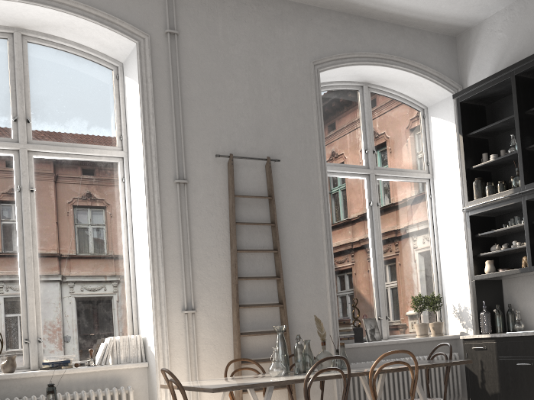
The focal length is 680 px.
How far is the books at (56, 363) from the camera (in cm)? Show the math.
Opposite edges: (42, 364), (70, 362)
Physical size ~ 24.1 cm
Size in pixels = sqrt((70 - 42)**2 + (364 - 362)**2) = 28 px
Distance = focal length * physical size / size in pixels = 680 * 24.1 / 28 = 585.3 cm
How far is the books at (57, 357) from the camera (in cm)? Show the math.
Opposite edges: (43, 358), (75, 357)
Physical size ~ 27.4 cm
Size in pixels = sqrt((75 - 43)**2 + (358 - 357)**2) = 32 px
Distance = focal length * physical size / size in pixels = 680 * 27.4 / 32 = 582.2 cm
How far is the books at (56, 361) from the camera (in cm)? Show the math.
Opposite edges: (42, 363), (71, 360)
Physical size ~ 24.6 cm
Size in pixels = sqrt((71 - 42)**2 + (363 - 360)**2) = 29 px
Distance = focal length * physical size / size in pixels = 680 * 24.6 / 29 = 576.8 cm
